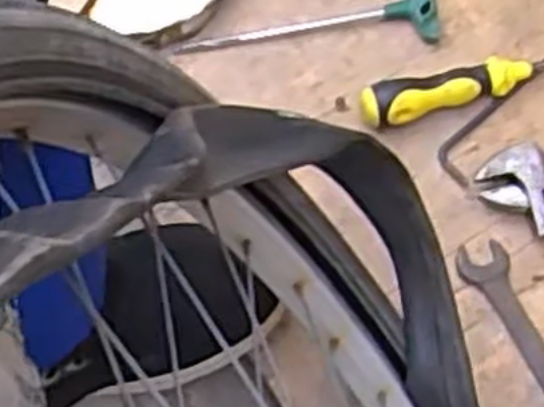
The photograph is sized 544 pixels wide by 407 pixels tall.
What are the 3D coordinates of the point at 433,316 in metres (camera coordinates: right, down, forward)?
(0.091, 0.064, 0.571)

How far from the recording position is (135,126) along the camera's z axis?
16.49 inches

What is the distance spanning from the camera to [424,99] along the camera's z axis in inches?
27.21

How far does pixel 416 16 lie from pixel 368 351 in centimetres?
26.6

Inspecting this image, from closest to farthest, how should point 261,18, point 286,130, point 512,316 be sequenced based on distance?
point 286,130
point 512,316
point 261,18

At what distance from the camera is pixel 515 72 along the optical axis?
69.6cm

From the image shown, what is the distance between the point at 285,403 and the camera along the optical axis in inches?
25.60

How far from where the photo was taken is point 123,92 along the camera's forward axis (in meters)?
0.397

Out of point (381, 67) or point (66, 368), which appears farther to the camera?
point (381, 67)

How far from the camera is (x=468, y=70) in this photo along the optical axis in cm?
69.4

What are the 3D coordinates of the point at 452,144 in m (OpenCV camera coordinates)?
(0.124, -0.040, 0.701)

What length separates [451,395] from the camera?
0.560 meters

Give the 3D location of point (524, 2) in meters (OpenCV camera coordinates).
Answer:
(0.181, -0.145, 0.736)

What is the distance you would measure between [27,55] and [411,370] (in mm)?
328

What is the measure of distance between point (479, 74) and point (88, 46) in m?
0.391

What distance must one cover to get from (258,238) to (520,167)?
0.234 metres

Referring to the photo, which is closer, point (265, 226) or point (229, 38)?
point (265, 226)

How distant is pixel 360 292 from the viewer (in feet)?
1.848

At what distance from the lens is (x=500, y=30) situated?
72.4 cm

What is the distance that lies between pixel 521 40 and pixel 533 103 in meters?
0.049

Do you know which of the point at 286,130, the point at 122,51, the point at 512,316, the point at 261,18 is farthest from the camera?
the point at 261,18

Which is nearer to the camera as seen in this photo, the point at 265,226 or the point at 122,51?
the point at 122,51

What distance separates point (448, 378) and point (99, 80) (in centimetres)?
28.4
